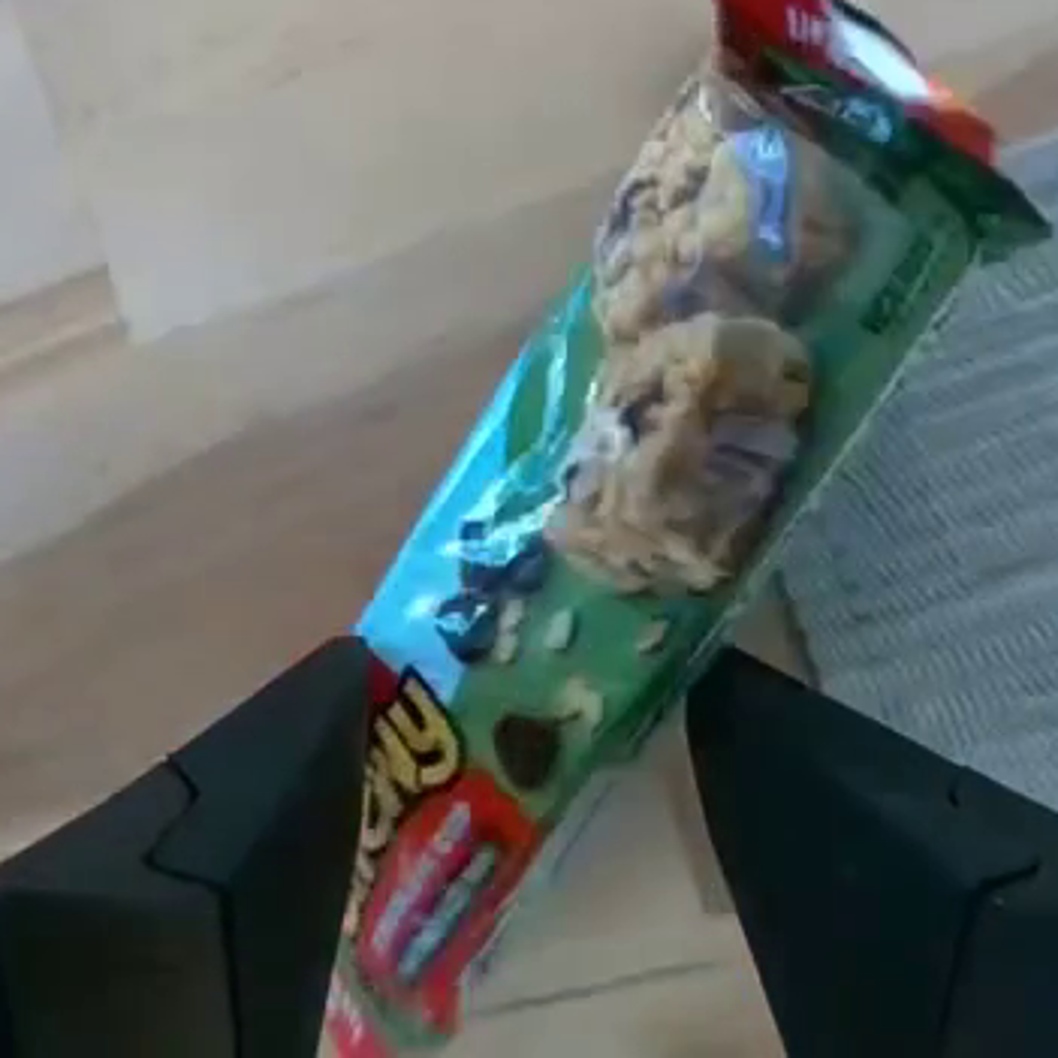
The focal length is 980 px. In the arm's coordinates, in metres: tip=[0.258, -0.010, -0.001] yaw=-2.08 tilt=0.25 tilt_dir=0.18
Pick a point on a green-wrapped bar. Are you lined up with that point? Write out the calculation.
Green-wrapped bar: at (691, 489)
Spot straight below the gripper: (543, 692)
Offset right in the image: about 0.014 m
Offset up in the image: about 0.026 m
Image right, in the arm's axes = (cos(yaw), sin(yaw)) = (cos(-2.08), sin(-2.08)) = (-0.487, -0.873)
Image up, in the arm's axes = (-sin(yaw), cos(yaw)) = (0.873, -0.487)
Move = offset right * image right + offset up * image up = 0.014 * (-0.487, -0.873) + 0.026 * (0.873, -0.487) = (0.016, -0.025) m
New position = tip + move = (0.258, -0.010) + (0.016, -0.025) = (0.274, -0.035) m
Distance to move = sqrt(0.016^2 + (-0.025)^2) = 0.030 m
Lined up (within 0.02 m)? 0.030 >= 0.02, so no
